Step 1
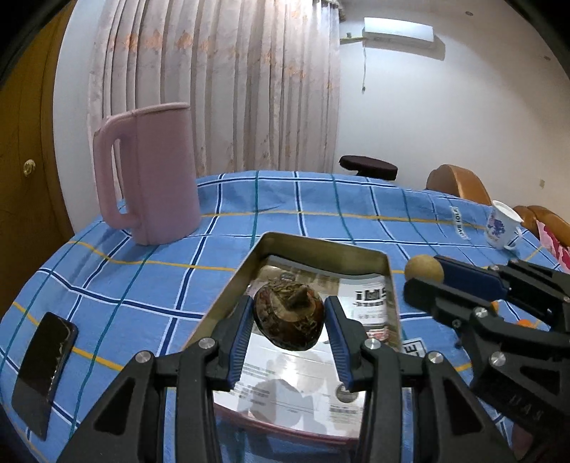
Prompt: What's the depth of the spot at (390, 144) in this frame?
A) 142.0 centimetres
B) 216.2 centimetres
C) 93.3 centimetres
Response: B

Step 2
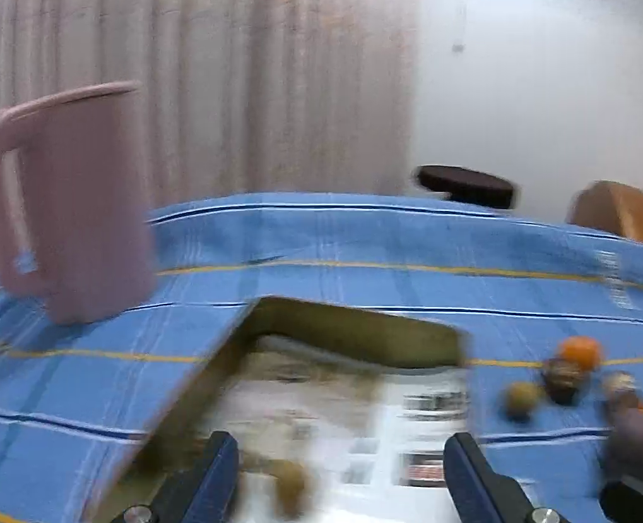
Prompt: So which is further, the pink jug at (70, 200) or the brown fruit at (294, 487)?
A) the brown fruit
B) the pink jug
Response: B

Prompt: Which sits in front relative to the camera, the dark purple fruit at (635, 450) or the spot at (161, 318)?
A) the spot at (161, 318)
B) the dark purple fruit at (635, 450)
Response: B

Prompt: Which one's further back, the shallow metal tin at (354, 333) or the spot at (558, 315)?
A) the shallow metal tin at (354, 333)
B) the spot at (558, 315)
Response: B

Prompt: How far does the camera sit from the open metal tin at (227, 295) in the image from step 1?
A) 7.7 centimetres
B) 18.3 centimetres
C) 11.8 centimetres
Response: B

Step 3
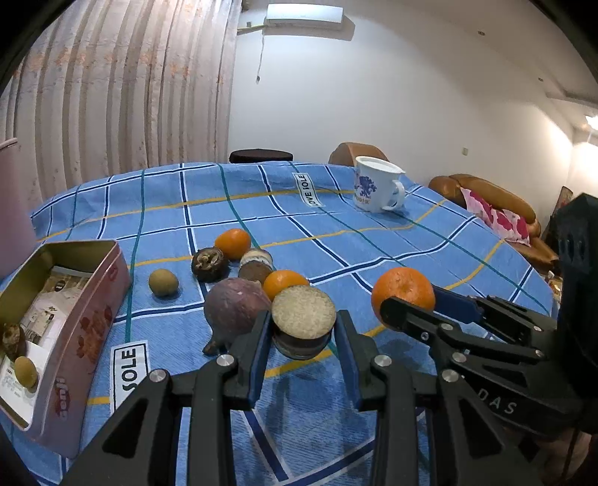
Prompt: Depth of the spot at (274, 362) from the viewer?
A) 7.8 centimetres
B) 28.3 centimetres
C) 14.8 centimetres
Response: C

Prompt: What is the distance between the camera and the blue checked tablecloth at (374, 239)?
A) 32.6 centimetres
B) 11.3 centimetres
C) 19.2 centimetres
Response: A

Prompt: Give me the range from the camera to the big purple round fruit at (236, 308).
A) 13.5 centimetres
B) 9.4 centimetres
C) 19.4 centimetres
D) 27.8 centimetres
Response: A

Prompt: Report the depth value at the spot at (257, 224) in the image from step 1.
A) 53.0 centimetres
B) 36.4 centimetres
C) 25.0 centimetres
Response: B

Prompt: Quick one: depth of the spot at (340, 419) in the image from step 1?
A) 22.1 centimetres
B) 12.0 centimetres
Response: B

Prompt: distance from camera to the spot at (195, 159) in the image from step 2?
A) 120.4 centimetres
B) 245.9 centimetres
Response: A

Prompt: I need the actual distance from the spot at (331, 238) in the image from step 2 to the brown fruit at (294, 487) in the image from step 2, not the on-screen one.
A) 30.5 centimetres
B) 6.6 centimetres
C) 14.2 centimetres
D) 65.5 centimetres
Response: A

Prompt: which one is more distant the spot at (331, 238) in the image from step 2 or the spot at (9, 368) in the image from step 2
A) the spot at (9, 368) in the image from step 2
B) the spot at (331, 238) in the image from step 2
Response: B

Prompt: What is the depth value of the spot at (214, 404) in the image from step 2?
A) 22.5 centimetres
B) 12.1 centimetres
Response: A

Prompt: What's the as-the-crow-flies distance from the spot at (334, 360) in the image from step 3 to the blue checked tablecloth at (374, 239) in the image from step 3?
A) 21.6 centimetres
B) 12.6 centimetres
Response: A

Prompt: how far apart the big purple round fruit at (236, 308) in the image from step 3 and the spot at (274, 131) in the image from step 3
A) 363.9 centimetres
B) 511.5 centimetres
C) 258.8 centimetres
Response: C

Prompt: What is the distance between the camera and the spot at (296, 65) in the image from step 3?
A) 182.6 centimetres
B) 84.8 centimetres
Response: A

